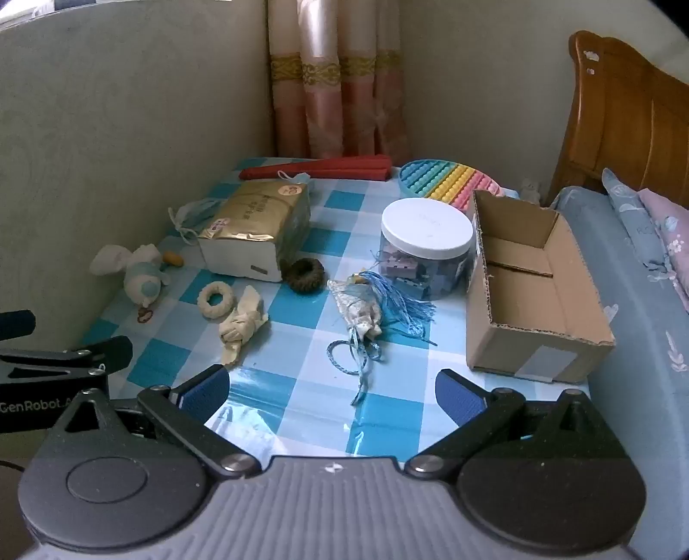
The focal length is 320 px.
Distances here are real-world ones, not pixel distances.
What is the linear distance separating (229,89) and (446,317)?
0.536 metres

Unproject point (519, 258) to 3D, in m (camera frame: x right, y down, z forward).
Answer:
(0.238, -0.049, 0.366)

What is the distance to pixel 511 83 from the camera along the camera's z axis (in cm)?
82.3

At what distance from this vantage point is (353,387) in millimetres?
258

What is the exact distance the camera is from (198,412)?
0.360ft

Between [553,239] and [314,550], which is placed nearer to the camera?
[314,550]

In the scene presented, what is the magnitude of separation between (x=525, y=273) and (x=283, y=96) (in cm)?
61.5

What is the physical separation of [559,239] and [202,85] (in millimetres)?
574

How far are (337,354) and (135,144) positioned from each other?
1.172 ft

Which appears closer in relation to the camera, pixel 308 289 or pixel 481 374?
pixel 481 374

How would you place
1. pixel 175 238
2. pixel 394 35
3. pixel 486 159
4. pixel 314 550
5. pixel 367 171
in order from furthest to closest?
1. pixel 486 159
2. pixel 394 35
3. pixel 367 171
4. pixel 175 238
5. pixel 314 550

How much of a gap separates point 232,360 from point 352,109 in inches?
24.08

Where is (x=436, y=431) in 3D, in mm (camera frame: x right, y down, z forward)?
(78, 106, 226)

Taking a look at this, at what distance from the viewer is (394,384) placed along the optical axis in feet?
0.847

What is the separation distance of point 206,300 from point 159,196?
0.679 ft

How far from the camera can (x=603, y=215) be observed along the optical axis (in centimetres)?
69.7

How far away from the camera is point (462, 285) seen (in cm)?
33.9

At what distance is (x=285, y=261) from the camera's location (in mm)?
342

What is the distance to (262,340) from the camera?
29.2cm

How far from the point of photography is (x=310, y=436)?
22.7 cm

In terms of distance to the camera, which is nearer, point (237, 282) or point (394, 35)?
point (237, 282)

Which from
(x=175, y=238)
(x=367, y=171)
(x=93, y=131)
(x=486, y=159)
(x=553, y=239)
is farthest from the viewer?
(x=486, y=159)

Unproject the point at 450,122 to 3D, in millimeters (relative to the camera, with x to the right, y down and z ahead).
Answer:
(420, -637, 1007)
